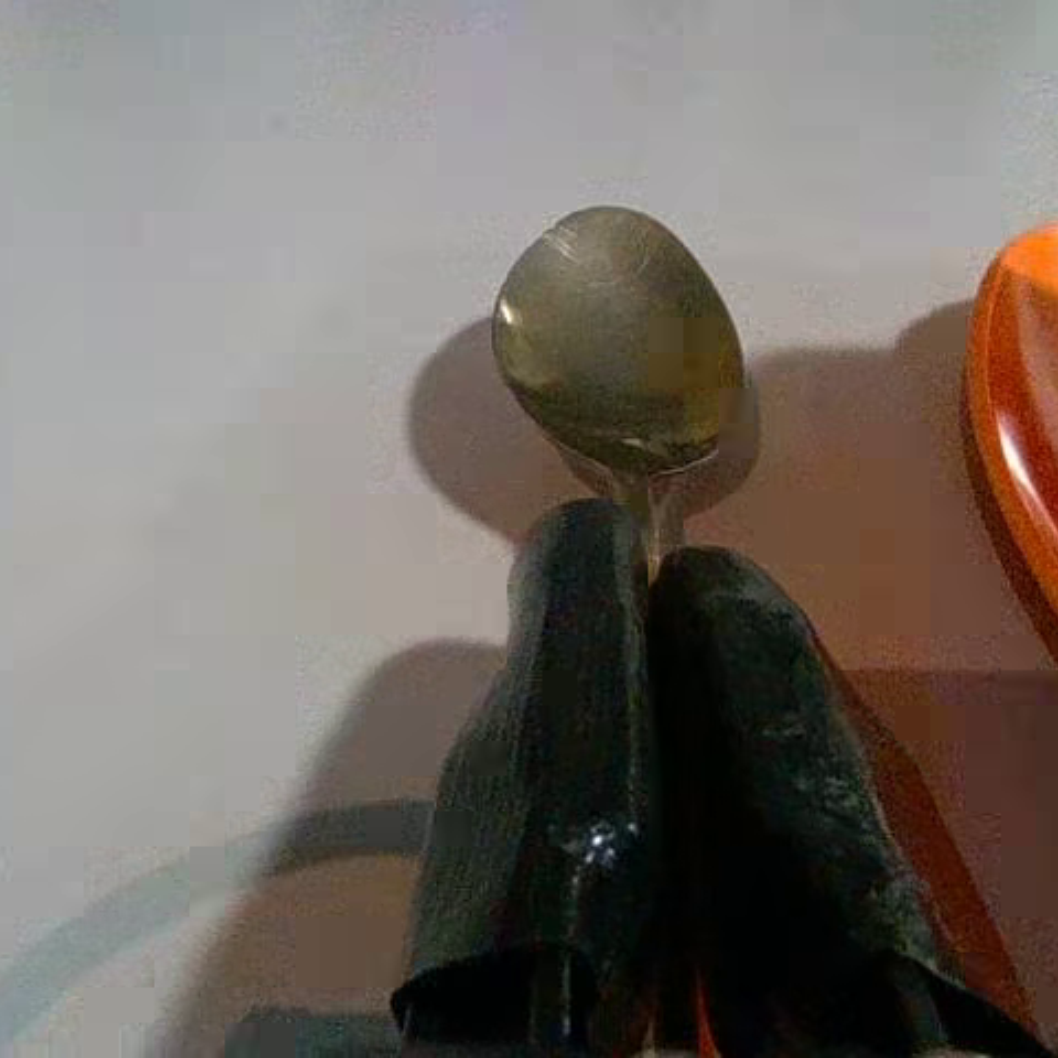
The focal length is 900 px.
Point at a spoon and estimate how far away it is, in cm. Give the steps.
Position in the image: (618, 353)
Edge pixels: (537, 241), (707, 460)
Apparent size = √((707 - 537)² + (460 - 241)²) = 277 px
True size ≈ 4.3 cm
Depth = focal length × true size / apparent size = 900 × 4.3 / 277 = 14.0 cm
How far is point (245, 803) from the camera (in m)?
0.093
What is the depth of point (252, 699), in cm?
10.1
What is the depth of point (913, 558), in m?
0.130
